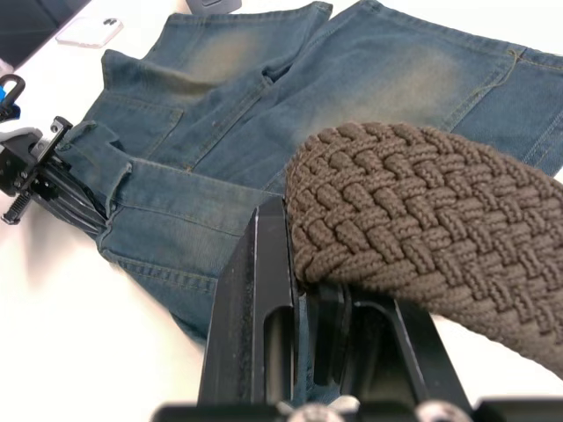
Give the depth of the point at (160, 230) relative to the camera. -> 30.2 cm
Please report the distance between the lens and the point at (327, 226). -> 6.7 cm
Can you tell how much farther the camera is from the point at (332, 89) than from the point at (225, 195)? -> 6.5 cm
Is the point at (387, 74) nearer than 30 cm to the camera or not? -> nope
how far apart the point at (160, 230) and the point at (395, 192) -> 26.8 cm
